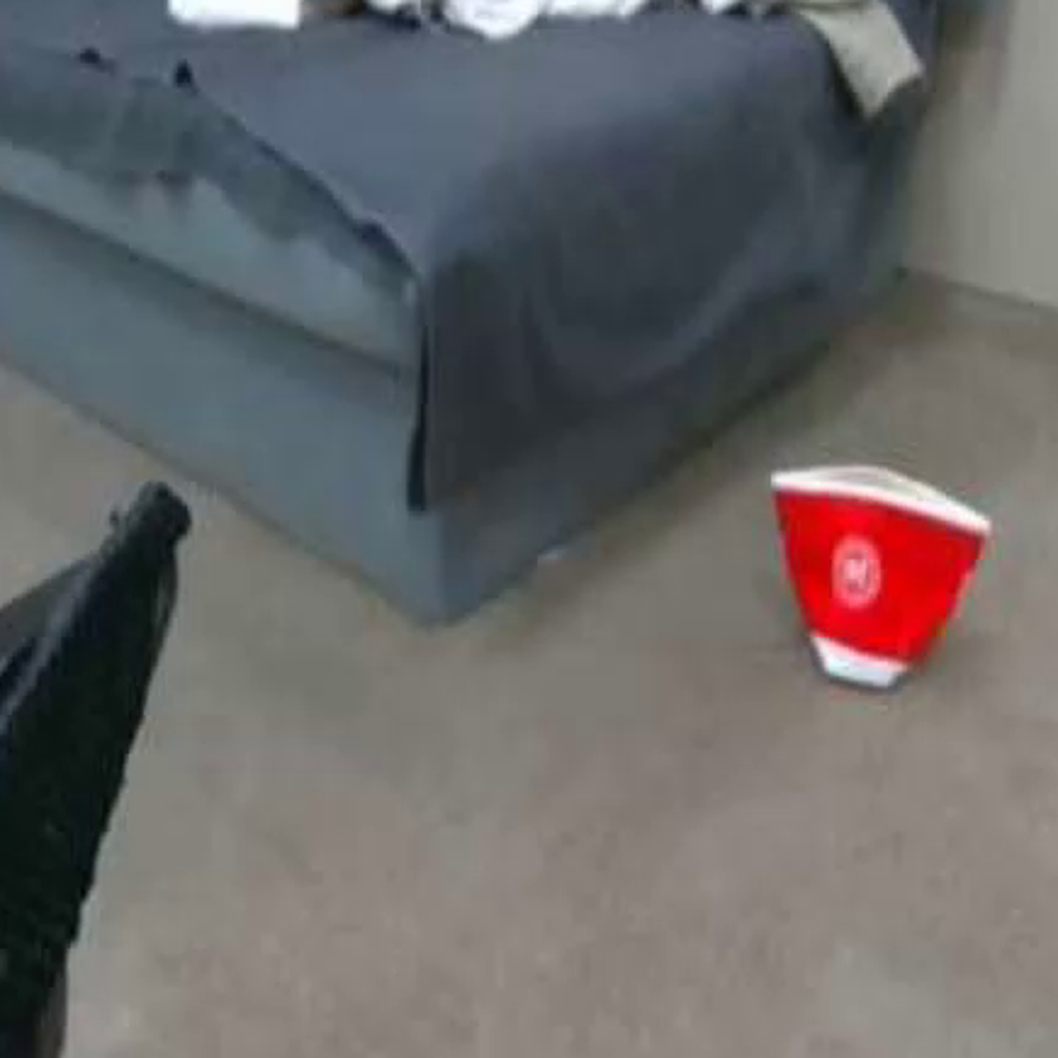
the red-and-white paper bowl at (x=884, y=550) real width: 4.9 in
